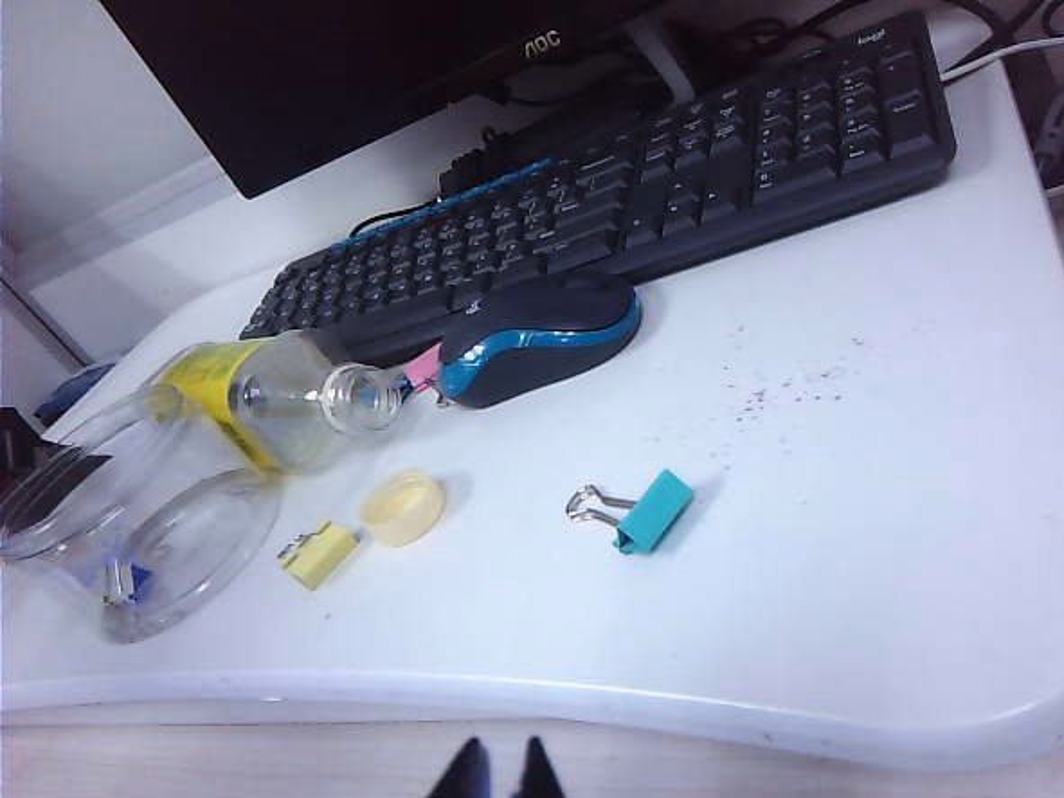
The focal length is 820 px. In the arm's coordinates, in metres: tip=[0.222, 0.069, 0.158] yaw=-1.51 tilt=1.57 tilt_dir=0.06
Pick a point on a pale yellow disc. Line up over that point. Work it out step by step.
Pale yellow disc: at (405, 505)
Where the gripper would land: below the image
Offset right in the image ≈ -0.108 m
Offset up in the image ≈ 0.192 m
Image right, in the arm's axes = (cos(yaw), sin(yaw)) = (cos(-1.51), sin(-1.51)) = (0.061, -0.998)
Image up, in the arm's axes = (-sin(yaw), cos(yaw)) = (0.998, 0.061)
Move = offset right * image right + offset up * image up = -0.108 * (0.061, -0.998) + 0.192 * (0.998, 0.061) = (0.185, 0.119) m
Goal = tip + move = (0.222, 0.069) + (0.185, 0.119) = (0.407, 0.188) m
Distance to move = sqrt(0.185^2 + 0.119^2) = 0.220 m
Lined up before moving (within 0.02 m)? 0.220 >= 0.02, so no
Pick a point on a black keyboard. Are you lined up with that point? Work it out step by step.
Black keyboard: at (632, 179)
Where the gripper would land: below the image
Offset right in the image ≈ 0.008 m
Offset up in the image ≈ 0.368 m
Image right, in the arm's axes = (cos(yaw), sin(yaw)) = (cos(-1.51), sin(-1.51)) = (0.061, -0.998)
Image up, in the arm's axes = (-sin(yaw), cos(yaw)) = (0.998, 0.061)
Move = offset right * image right + offset up * image up = 0.008 * (0.061, -0.998) + 0.368 * (0.998, 0.061) = (0.368, 0.014) m
Goal = tip + move = (0.222, 0.069) + (0.368, 0.014) = (0.590, 0.083) m
Distance to move = sqrt(0.368^2 + 0.014^2) = 0.368 m
Lined up (within 0.02 m)? 0.368 >= 0.02, so no
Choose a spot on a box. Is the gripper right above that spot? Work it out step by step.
Box: at (128, 523)
Where the gripper would land: below the image
Offset right in the image ≈ -0.217 m
Offset up in the image ≈ 0.197 m
Image right, in the arm's axes = (cos(yaw), sin(yaw)) = (cos(-1.51), sin(-1.51)) = (0.061, -0.998)
Image up, in the arm's axes = (-sin(yaw), cos(yaw)) = (0.998, 0.061)
Move = offset right * image right + offset up * image up = -0.217 * (0.061, -0.998) + 0.197 * (0.998, 0.061) = (0.183, 0.229) m
Goal = tip + move = (0.222, 0.069) + (0.183, 0.229) = (0.405, 0.298) m
Distance to move = sqrt(0.183^2 + 0.229^2) = 0.293 m
Lined up (within 0.02 m)? 0.293 >= 0.02, so no
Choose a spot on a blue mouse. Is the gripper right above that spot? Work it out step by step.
Blue mouse: at (541, 341)
Where the gripper would land: below the image
Offset right in the image ≈ -0.043 m
Offset up in the image ≈ 0.248 m
Image right, in the arm's axes = (cos(yaw), sin(yaw)) = (cos(-1.51), sin(-1.51)) = (0.061, -0.998)
Image up, in the arm's axes = (-sin(yaw), cos(yaw)) = (0.998, 0.061)
Move = offset right * image right + offset up * image up = -0.043 * (0.061, -0.998) + 0.248 * (0.998, 0.061) = (0.245, 0.058) m
Goal = tip + move = (0.222, 0.069) + (0.245, 0.058) = (0.467, 0.127) m
Distance to move = sqrt(0.245^2 + 0.058^2) = 0.252 m
Lined up (within 0.02 m)? 0.252 >= 0.02, so no
